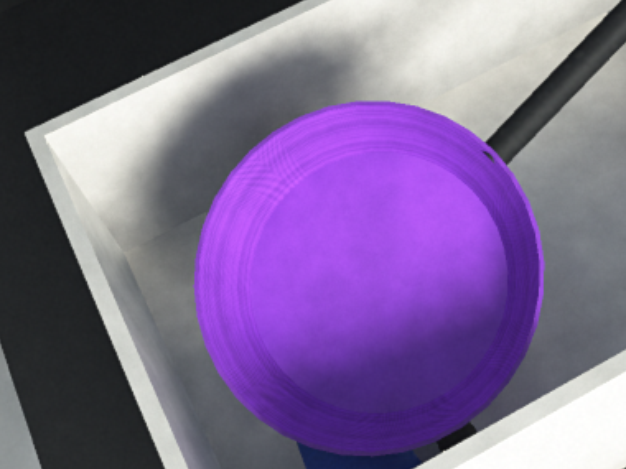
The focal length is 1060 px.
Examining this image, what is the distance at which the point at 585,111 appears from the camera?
3.079 feet

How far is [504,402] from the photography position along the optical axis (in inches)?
31.63

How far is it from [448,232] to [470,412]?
131 mm

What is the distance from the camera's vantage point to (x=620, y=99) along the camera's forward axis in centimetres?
93.7

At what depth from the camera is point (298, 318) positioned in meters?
0.761

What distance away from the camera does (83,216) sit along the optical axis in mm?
799

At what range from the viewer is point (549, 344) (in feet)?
2.695

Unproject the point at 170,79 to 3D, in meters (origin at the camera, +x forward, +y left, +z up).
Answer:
(0.833, 0.109, 0.119)

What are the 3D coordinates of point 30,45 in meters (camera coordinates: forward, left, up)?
(1.135, 0.291, 0.196)

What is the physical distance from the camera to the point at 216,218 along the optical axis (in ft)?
2.454

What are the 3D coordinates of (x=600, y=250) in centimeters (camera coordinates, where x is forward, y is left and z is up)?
(85.7, -23.7, -1.4)

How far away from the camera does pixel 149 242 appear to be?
95.9 centimetres

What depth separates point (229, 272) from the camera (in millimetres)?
761
